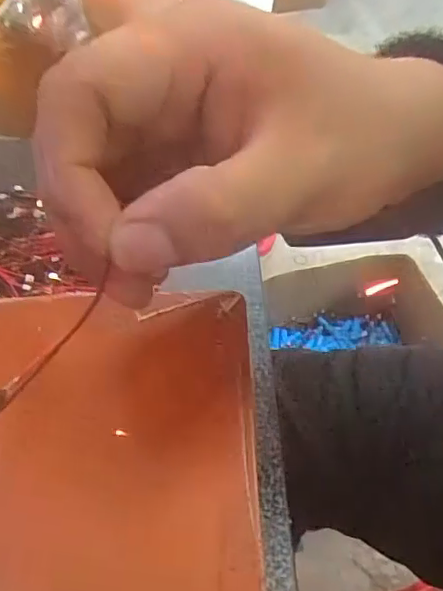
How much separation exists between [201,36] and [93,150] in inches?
1.53

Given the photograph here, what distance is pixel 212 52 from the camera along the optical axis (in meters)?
0.145

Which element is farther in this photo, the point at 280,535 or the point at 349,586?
the point at 349,586

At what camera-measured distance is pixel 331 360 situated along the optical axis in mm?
492

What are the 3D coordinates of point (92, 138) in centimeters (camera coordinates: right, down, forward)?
(-3.1, -3.8, 14.0)

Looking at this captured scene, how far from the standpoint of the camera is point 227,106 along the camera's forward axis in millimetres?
149

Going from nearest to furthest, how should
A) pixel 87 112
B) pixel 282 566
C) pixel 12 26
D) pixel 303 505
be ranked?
pixel 87 112, pixel 282 566, pixel 303 505, pixel 12 26

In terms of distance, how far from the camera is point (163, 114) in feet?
0.491

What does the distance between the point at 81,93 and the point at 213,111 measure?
0.035 metres

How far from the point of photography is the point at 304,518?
1.783 ft

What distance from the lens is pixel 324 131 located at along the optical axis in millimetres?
151

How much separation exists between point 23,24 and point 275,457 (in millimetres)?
1231

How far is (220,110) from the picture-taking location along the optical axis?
0.494 ft

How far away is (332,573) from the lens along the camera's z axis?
92.3cm

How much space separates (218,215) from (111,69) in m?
0.044

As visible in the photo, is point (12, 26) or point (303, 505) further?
point (12, 26)

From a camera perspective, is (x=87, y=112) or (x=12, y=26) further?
(x=12, y=26)

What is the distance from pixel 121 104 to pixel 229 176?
33mm

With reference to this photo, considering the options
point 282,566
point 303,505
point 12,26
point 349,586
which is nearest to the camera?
point 282,566

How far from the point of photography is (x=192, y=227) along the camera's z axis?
0.137 metres

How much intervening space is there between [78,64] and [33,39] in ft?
4.161

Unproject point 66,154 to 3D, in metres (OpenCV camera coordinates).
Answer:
(-0.037, -0.034, 0.137)

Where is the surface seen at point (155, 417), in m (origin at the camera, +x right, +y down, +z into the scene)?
(-0.025, 0.045, 0.214)
